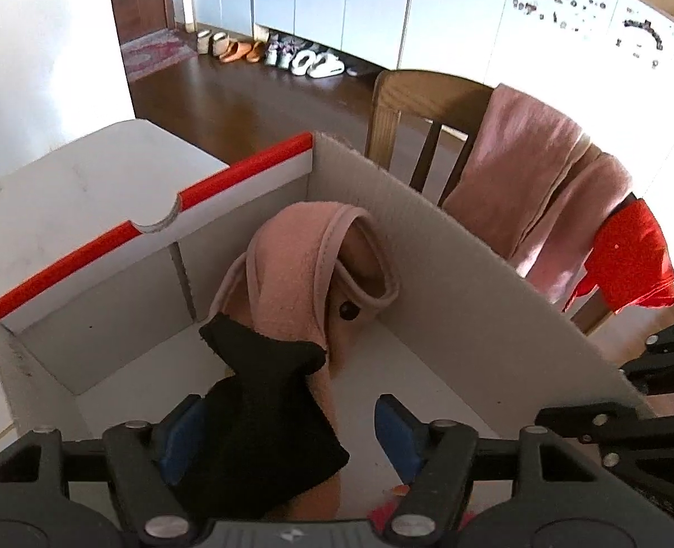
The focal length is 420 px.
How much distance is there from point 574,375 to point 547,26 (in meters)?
1.590

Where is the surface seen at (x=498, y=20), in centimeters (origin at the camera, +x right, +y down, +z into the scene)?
(65.6, -99.5, 134.2)

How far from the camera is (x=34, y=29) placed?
2.358 ft

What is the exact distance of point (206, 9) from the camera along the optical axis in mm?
2294

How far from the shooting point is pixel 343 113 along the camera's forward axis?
1891 millimetres

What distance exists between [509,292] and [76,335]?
0.756ft

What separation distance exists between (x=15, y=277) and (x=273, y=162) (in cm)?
25.0

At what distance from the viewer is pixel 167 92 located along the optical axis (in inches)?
75.80

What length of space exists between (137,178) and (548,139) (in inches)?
18.62

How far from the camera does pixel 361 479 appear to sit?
22.3cm

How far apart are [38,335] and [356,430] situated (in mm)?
190

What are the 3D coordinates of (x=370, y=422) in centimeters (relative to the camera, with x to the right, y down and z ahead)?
(2.2, 9.0, 24.6)

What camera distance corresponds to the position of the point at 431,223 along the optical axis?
0.216 metres

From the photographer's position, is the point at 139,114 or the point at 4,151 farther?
the point at 139,114

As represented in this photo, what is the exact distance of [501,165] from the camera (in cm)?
51.0

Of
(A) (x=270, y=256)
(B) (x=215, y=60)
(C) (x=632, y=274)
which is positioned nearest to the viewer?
(A) (x=270, y=256)

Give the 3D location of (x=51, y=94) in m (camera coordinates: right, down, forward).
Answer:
(-0.757, -0.512, 0.872)

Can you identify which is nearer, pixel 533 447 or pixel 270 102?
pixel 533 447

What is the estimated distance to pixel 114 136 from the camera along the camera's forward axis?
0.409 metres

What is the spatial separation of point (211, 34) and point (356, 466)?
2667mm

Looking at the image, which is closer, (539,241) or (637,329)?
(539,241)

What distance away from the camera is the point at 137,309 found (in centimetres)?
22.3

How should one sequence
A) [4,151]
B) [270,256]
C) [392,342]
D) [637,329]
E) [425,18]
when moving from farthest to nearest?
[425,18], [637,329], [4,151], [392,342], [270,256]
